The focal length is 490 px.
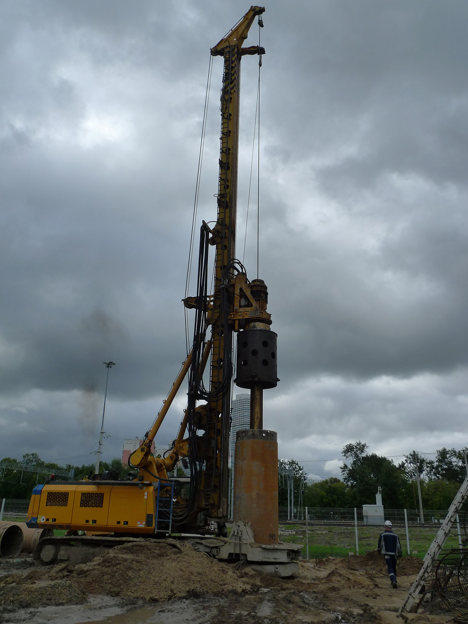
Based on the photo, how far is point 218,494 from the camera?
51.3 feet

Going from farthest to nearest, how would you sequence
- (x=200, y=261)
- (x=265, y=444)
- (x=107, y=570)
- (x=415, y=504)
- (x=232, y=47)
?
(x=415, y=504) > (x=232, y=47) > (x=200, y=261) > (x=265, y=444) > (x=107, y=570)

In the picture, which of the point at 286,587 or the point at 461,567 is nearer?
the point at 461,567

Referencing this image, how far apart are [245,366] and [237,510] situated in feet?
14.2

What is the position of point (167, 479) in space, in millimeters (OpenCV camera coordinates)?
(-2075, 5201, 15234)

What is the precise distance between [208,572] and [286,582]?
2.31 meters

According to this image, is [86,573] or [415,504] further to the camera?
[415,504]

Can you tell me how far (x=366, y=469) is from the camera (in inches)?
3066

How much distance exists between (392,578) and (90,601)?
7292 millimetres

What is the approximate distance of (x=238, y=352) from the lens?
1644cm

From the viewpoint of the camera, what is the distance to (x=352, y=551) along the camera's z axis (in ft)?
67.9

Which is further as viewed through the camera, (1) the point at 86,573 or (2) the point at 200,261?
(2) the point at 200,261

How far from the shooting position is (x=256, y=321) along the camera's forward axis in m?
16.7

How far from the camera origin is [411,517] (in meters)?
22.5

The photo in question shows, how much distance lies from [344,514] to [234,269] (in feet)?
41.3

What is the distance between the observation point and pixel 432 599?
29.8 feet

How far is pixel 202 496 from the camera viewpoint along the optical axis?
1550cm

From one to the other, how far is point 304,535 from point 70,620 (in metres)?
19.1

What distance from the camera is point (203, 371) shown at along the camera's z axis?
1694 cm

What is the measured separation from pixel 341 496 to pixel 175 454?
188 feet

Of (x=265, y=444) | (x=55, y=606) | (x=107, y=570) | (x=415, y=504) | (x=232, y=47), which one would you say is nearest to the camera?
(x=55, y=606)

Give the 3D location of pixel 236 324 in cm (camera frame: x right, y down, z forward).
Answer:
(9, 44, 1698)

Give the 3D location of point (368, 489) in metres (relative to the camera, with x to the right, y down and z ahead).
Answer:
(17.25, 22.75, 62.91)
